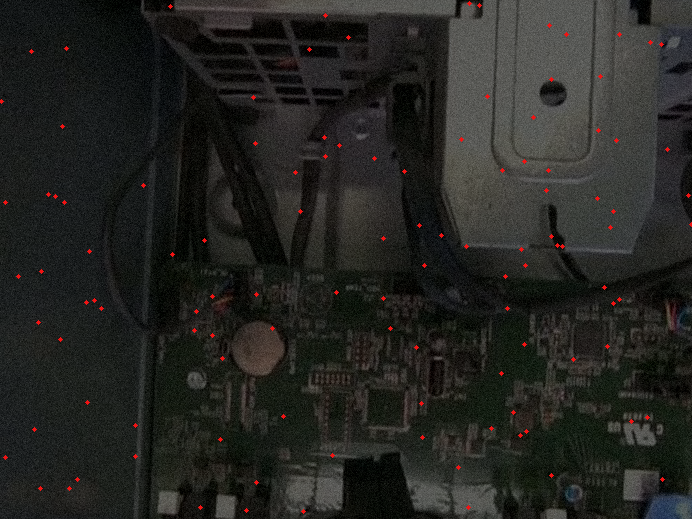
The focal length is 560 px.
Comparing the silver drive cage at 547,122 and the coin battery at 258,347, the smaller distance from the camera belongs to the silver drive cage.
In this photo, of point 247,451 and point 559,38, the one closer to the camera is point 559,38.
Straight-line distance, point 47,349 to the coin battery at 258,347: 0.077 m.
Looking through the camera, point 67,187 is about 0.148 m away.
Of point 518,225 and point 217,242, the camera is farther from point 217,242.
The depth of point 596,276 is 0.217 m.
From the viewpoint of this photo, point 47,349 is 0.141 m away.
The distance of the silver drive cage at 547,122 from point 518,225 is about 0.024 m.
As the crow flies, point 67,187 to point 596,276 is 0.188 m.
